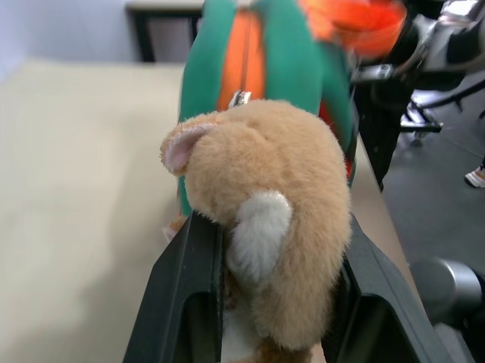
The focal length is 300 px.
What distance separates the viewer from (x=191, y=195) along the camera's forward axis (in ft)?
0.239

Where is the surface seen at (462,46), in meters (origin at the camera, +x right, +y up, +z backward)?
(0.218, 0.134, -0.294)

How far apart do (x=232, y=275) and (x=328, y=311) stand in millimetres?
23

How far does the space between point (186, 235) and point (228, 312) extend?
0.074 feet

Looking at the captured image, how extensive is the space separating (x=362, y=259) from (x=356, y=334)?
1.6 centimetres

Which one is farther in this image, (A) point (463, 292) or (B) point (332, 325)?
(A) point (463, 292)

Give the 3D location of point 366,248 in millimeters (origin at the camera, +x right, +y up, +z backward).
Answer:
(27, -14, -65)

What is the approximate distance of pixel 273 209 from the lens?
0.203 ft

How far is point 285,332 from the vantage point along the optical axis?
0.064m

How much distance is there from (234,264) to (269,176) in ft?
0.070

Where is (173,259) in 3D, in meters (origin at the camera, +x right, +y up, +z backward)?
(-0.015, -0.017, -0.064)

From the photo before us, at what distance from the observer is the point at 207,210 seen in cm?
7.0

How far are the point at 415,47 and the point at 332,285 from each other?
13.00 inches

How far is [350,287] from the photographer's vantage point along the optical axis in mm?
59

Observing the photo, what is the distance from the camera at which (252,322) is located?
0.070 metres

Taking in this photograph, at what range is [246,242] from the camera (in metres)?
0.064

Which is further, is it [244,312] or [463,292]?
[463,292]

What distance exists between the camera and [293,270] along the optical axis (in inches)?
2.43

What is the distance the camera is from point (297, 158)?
65 mm

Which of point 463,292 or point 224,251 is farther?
point 463,292
